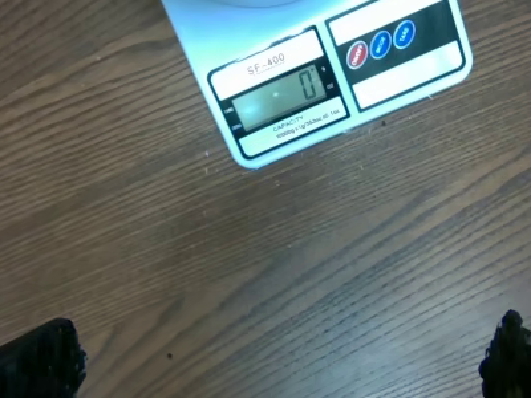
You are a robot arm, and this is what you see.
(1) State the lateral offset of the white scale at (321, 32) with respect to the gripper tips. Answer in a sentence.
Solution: Centering the tool tip on the white scale at (321, 32) calls for a sideways translation of 1.7 centimeters right.
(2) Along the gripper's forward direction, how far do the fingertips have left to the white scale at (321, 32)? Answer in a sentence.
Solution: Along the tool axis, the white scale at (321, 32) sits beyond the tool tip by 18.5 centimeters.
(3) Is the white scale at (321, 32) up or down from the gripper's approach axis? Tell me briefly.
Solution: It's up.
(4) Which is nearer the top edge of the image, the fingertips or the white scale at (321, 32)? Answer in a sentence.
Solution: The white scale at (321, 32) is closer to the top edge than the fingertips.
